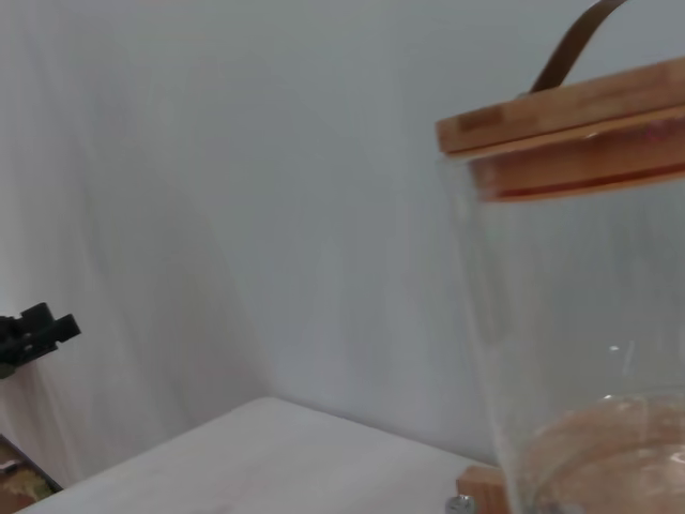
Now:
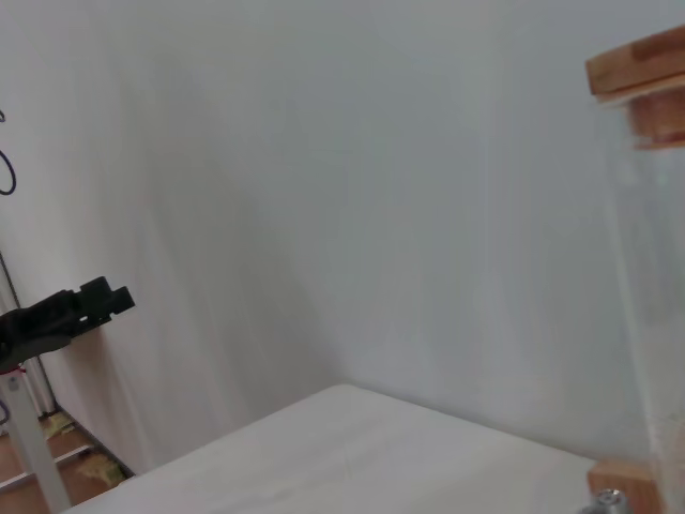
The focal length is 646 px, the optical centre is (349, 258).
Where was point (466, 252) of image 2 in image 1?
[379, 270]
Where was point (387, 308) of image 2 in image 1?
[309, 323]
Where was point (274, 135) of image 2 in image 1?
[200, 153]
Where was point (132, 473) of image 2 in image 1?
[59, 487]
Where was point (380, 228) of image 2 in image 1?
[301, 246]
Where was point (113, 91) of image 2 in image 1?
[41, 102]
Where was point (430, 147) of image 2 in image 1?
[346, 171]
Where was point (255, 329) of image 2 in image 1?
[183, 342]
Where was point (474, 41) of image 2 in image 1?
[383, 75]
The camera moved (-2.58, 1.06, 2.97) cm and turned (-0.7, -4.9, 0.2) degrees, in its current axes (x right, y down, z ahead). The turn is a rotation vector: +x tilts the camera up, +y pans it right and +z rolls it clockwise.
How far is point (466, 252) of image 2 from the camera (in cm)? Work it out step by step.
Same point in image 1: (379, 270)
Lens distortion: small
With the camera's turn undone = (379, 270) rotated by (0.7, 4.9, -0.2) degrees = (435, 262)
Disparity in x = 435 - 466 = -31 px
Pixels from centre = 435 - 349 = 86 px
Depth = (focal length × move right - pixels from centre × move ahead) / disparity = (646 × (-2.58) - 86 × 2.97) / (-31) = (-1666.68 - 255.42) / (-31) = -1922.1 / (-31) = 62.0 cm
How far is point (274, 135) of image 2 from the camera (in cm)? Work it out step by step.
Same point in image 1: (200, 153)
Lens distortion: small
With the camera's turn undone = (200, 153) rotated by (0.7, 4.9, -0.2) degrees = (257, 147)
Disparity in x = 257 - 274 = -17 px
Pixels from centre = 257 - 349 = -92 px
Depth = (focal length × move right - pixels from centre × move ahead) / disparity = (646 × (-2.58) - (-92) × 2.97) / (-17) = (-1666.68 - (-273.24)) / (-17) = -1393.44 / (-17) = 82.0 cm
